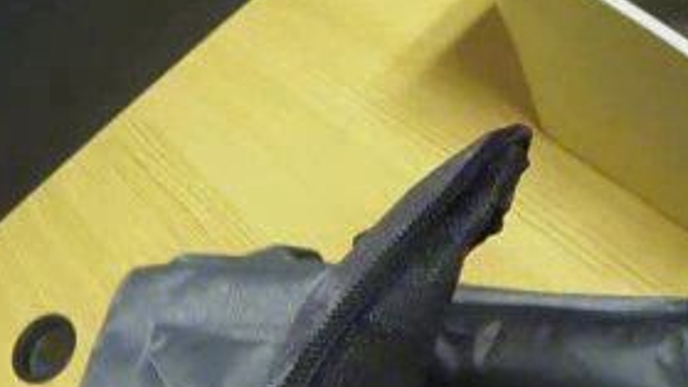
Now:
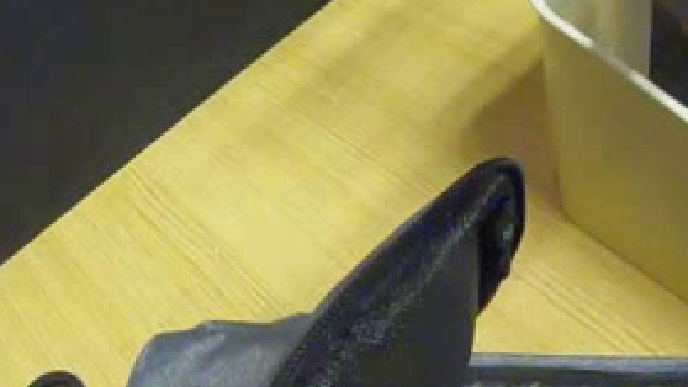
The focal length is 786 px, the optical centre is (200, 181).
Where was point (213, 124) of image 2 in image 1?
[202, 69]
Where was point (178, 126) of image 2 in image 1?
[169, 74]
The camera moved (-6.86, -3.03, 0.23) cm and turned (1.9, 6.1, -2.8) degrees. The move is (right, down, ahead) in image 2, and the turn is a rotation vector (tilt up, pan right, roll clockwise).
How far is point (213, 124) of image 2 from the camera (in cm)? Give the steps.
Same point in image 1: (202, 69)
Lens distortion: too large to triangulate
Depth by eye ≈ 60.5 cm
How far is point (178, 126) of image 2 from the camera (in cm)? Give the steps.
Same point in image 1: (169, 74)
Lens distortion: too large to triangulate
Depth by eye ≈ 61.2 cm
